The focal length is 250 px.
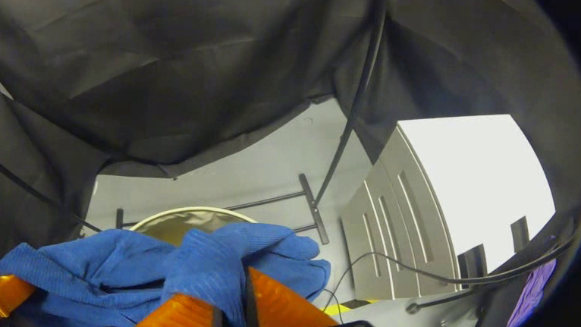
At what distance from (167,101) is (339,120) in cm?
83.7

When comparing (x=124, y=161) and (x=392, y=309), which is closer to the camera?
(x=392, y=309)

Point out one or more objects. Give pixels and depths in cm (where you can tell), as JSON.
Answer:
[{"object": "garment", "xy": [99, 271]}, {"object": "white cabinet", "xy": [395, 225], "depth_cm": 49.7}, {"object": "hamper", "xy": [186, 212]}]

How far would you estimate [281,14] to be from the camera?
2.386 feet

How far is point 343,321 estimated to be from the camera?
2.253 feet

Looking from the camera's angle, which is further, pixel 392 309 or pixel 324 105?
pixel 324 105

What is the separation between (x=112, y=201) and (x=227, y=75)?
0.88m

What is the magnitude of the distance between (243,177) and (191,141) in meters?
0.32

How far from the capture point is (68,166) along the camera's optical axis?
839 millimetres

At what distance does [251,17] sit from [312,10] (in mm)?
248

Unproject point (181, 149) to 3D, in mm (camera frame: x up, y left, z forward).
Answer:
(76, 520, 1085)

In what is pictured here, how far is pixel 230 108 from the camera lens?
39.53 inches

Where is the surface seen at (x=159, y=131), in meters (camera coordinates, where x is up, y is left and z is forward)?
(0.163, 0.567, 0.947)

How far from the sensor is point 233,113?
103.2 centimetres

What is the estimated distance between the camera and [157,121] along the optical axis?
89.6cm

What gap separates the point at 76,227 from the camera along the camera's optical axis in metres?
0.81

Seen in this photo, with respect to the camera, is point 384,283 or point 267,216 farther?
point 267,216

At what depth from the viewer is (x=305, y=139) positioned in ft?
3.86
